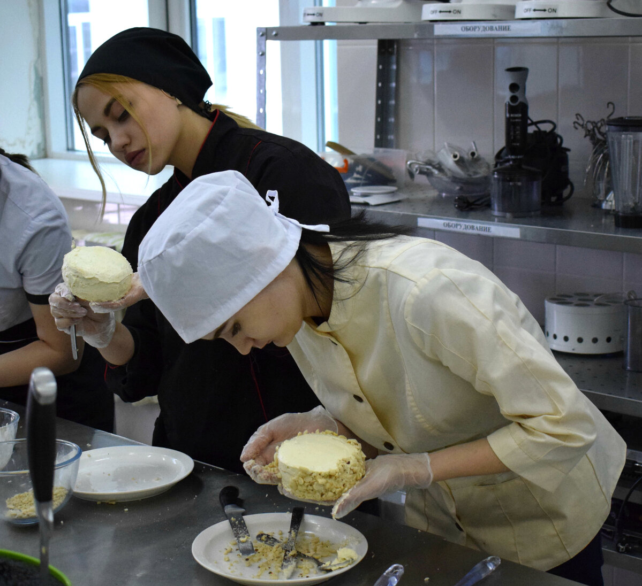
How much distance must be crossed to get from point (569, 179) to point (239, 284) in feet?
5.28

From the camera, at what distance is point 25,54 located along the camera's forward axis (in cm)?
421

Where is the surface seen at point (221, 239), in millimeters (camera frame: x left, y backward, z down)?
(141, -1078, -76)

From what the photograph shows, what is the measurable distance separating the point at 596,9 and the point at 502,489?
4.08 feet

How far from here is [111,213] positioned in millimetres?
3580

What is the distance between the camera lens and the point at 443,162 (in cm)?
239

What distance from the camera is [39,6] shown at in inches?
166

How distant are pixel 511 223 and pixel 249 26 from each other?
2027 millimetres

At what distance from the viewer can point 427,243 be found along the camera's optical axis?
3.85 ft

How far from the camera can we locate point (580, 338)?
2.15 m

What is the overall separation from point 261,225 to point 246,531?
0.47m

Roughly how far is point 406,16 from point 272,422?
1.49m

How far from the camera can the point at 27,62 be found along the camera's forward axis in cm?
422

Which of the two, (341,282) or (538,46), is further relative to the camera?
(538,46)

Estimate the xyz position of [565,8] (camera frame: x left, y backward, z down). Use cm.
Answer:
(-60, -185, -70)

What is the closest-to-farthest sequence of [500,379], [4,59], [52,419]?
[52,419]
[500,379]
[4,59]

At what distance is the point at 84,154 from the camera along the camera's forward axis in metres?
4.47

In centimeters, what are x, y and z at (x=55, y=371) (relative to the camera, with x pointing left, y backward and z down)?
(64, -184, 19)

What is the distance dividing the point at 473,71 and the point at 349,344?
62.2 inches

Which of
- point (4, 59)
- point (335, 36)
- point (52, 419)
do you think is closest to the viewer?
point (52, 419)

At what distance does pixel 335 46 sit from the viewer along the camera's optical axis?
11.1ft

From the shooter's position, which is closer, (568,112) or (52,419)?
(52,419)
